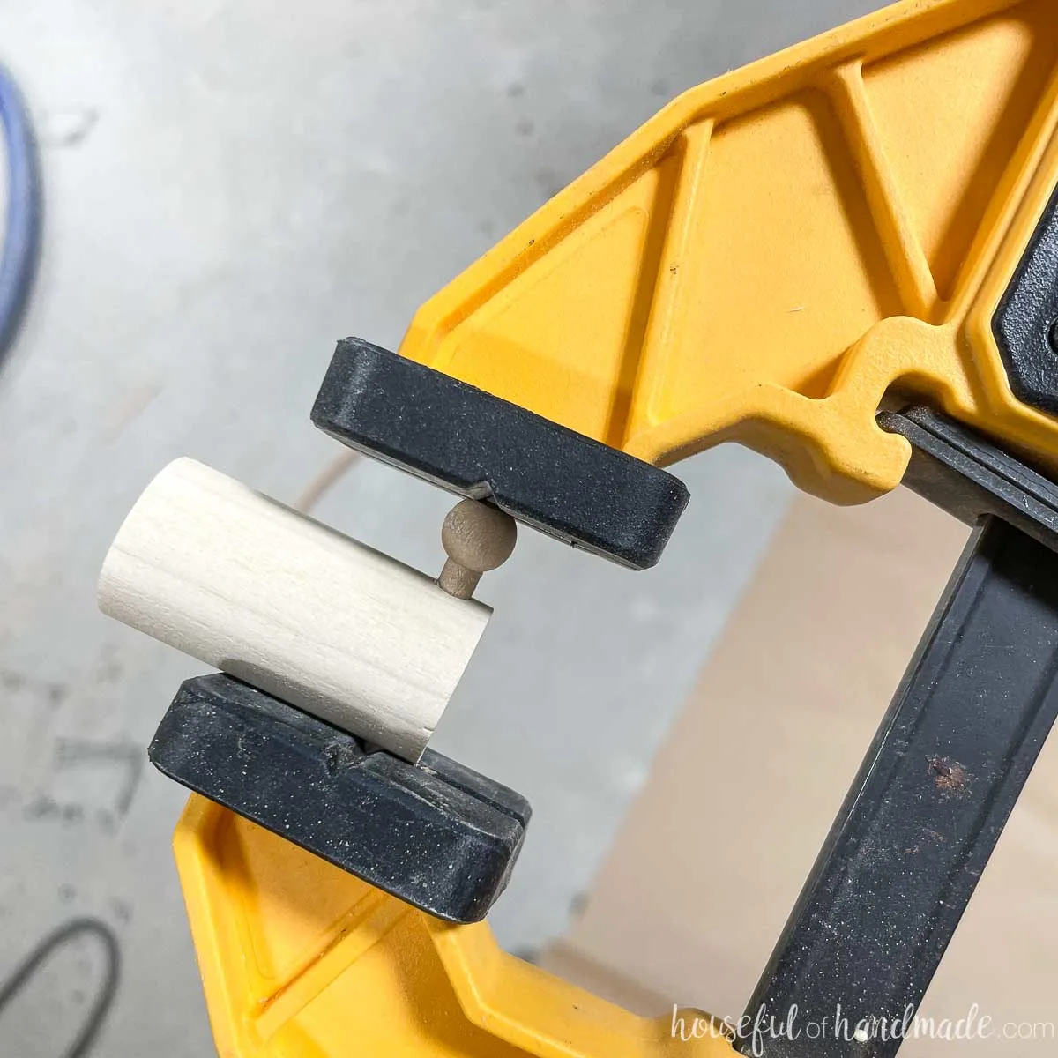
**What's the camera's distance to the wooden peg at [474, 545] (inches)? Round it.**
8 inches

**What's the camera's distance to the black rubber clamp pad at [499, 455] (inches)? Round it.**
7 inches

**What's the camera's distance to pixel [1047, 380] (inches)? Round it.**
8 inches

